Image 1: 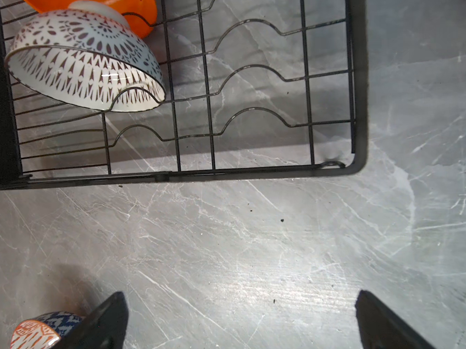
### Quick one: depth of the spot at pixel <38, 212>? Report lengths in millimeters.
349

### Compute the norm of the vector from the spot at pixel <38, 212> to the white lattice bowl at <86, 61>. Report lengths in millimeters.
239

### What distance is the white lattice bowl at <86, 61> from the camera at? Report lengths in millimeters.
233

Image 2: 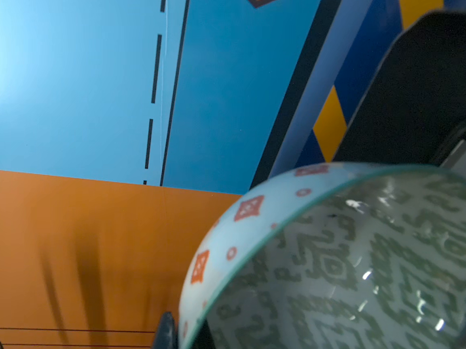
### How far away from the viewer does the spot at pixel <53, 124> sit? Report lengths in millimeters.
144

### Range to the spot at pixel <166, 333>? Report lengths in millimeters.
79

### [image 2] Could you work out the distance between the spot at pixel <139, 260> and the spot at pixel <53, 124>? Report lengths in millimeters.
130

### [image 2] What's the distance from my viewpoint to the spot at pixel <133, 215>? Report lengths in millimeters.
196

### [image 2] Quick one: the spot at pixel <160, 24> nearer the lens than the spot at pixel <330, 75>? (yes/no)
yes

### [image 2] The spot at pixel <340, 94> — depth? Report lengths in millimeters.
175

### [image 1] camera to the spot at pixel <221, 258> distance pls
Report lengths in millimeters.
255

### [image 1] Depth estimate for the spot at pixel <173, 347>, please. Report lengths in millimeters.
289

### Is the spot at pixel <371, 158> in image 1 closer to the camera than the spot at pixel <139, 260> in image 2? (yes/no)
yes

